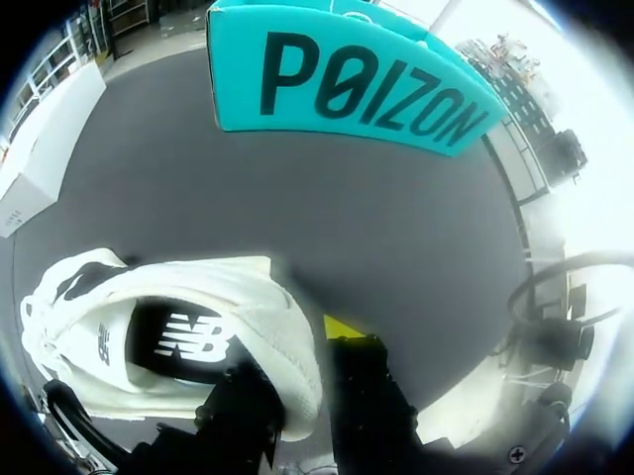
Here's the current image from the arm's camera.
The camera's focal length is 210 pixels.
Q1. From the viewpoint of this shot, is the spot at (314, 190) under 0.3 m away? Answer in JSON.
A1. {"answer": true}

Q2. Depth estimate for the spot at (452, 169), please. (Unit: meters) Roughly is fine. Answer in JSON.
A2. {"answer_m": 0.30}

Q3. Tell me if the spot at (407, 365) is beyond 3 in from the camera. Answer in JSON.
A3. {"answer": true}

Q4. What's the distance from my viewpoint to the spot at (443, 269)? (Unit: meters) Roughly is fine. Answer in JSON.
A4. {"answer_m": 0.24}

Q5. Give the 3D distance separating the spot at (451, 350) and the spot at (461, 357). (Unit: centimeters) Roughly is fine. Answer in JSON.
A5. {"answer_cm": 3}

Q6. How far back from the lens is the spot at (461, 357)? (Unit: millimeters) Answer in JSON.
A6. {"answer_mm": 211}

